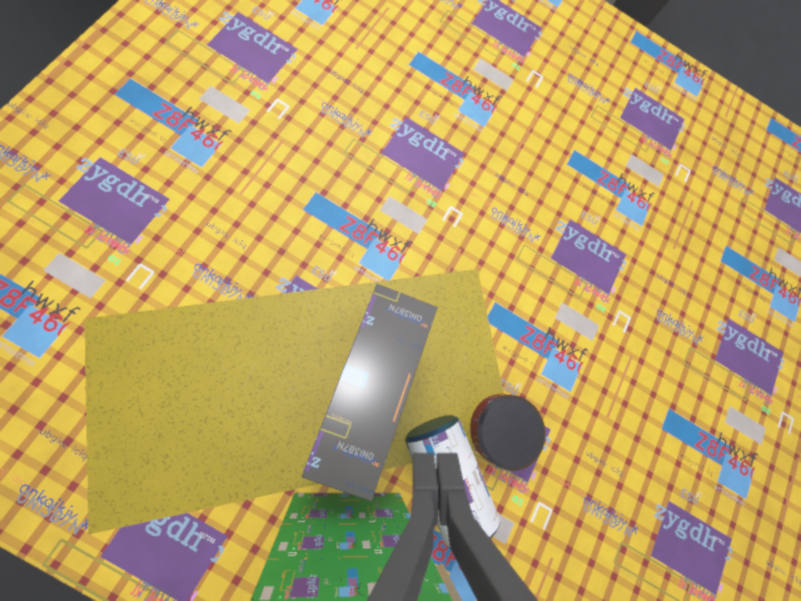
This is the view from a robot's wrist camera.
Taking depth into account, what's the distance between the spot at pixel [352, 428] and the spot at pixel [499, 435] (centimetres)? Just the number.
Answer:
19
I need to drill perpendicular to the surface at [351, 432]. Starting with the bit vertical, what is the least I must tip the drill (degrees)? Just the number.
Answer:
0
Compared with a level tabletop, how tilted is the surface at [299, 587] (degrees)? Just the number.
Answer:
90
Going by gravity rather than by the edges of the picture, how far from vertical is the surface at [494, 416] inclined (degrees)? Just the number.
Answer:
89
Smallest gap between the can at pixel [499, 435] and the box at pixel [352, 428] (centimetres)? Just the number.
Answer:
10
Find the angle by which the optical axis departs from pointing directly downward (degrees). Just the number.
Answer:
14
